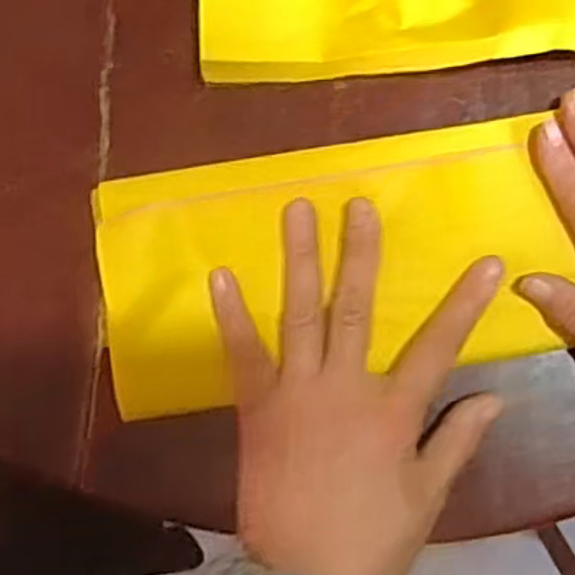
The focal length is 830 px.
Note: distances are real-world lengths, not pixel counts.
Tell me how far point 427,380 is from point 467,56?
15.5cm

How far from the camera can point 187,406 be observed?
0.404 meters

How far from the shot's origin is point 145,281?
15.76 inches

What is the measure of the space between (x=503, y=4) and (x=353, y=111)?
0.093 meters

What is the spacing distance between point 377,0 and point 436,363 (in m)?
0.176

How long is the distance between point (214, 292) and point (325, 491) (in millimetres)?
104

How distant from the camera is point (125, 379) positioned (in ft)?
1.312

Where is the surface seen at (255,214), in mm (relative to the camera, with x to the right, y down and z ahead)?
(-15, -37, 408)

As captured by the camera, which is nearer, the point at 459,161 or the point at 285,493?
the point at 285,493

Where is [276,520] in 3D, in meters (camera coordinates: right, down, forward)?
(-0.003, 0.096, 0.363)

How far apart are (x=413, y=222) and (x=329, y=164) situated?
0.051 m

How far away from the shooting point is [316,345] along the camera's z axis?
38.9 cm

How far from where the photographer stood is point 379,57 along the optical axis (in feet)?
1.283

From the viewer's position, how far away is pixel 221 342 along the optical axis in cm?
40.4

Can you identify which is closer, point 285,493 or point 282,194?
point 285,493

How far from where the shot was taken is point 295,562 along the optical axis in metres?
0.353

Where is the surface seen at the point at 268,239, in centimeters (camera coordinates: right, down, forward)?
(-0.9, -2.4, 40.6)

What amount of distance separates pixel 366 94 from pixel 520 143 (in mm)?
82

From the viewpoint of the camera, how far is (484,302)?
0.389 metres

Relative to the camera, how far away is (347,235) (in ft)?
1.300
